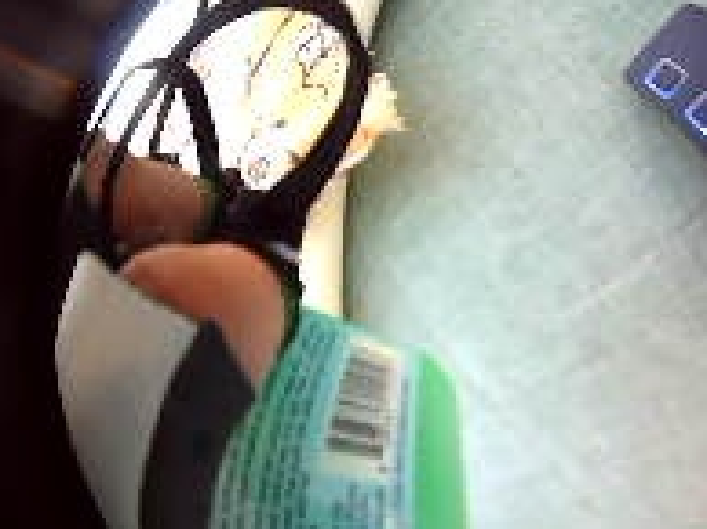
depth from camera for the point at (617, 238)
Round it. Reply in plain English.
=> Approximately 8 cm.
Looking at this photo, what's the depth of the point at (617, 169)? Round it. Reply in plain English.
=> I'd say 8 cm.
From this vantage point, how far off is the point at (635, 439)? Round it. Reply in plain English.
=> It's 8 cm away.
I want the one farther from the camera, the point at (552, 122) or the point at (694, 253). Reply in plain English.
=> The point at (552, 122) sits farther back.
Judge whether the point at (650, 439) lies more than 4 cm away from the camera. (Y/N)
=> Y
